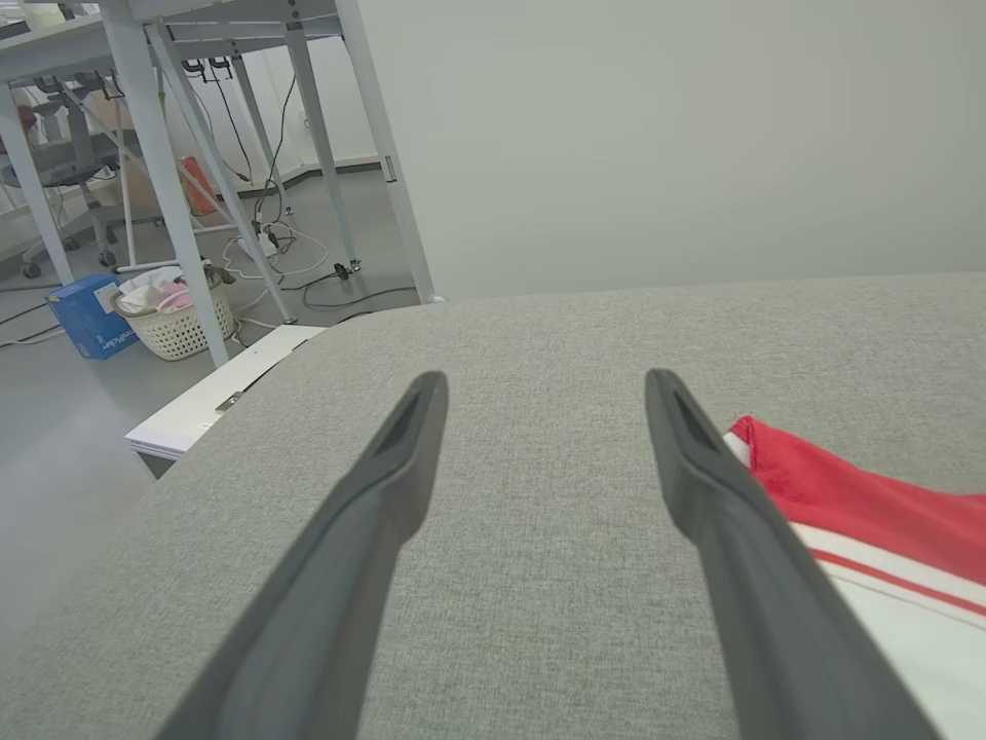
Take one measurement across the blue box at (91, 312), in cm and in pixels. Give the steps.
Physical size ~ 22.5 cm
Edges: (77, 280), (111, 355)
Apparent size = sqrt((111 - 77)**2 + (355 - 280)**2) = 82 px
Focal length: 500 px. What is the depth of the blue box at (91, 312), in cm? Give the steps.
Depth = focal length * physical size / apparent size = 500 * 22.5 / 82 = 137.2 cm
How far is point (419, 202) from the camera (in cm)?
71.3
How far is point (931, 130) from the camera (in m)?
0.524
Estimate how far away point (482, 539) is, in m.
0.247
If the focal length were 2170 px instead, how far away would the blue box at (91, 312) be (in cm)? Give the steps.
Depth = focal length * physical size / apparent size = 2170 * 22.5 / 82 = 595.4 cm
